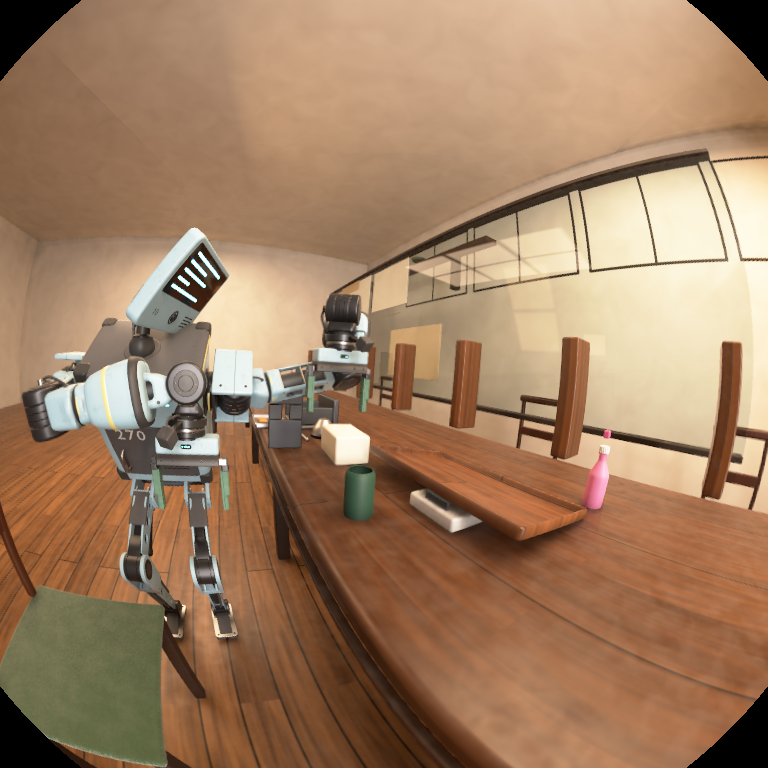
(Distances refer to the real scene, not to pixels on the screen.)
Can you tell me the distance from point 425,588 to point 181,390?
0.463 metres

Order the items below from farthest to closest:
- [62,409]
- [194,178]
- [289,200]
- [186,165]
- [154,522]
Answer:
[289,200], [194,178], [186,165], [154,522], [62,409]

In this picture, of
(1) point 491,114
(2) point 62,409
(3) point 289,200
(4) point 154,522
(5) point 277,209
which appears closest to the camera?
(2) point 62,409

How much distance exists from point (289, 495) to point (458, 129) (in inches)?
115.40

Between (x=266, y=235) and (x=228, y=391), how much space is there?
16.124ft

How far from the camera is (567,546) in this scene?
16.61 inches

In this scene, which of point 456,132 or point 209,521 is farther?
point 456,132

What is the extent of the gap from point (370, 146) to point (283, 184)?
1.295 metres

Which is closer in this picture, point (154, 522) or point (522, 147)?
point (154, 522)

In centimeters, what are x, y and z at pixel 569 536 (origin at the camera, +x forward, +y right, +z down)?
(45.6, 37.4, 30.7)

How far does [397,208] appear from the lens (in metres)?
3.508

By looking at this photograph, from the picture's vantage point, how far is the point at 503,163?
7.289 feet

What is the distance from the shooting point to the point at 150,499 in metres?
0.726

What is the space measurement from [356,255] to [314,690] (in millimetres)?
6035

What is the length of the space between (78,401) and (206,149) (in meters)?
3.313

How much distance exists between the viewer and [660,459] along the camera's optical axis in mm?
1438

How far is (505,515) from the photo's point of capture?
48.0 cm

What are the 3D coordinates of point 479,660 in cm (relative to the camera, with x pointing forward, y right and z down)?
(20.7, 10.4, 30.0)

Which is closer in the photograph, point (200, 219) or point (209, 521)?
point (209, 521)

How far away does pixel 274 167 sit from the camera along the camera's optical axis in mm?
2527

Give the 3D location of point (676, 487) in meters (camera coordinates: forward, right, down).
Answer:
(1.279, 2.116, 0.749)

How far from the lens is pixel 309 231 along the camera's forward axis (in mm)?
4344

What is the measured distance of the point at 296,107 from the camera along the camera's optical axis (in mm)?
1635
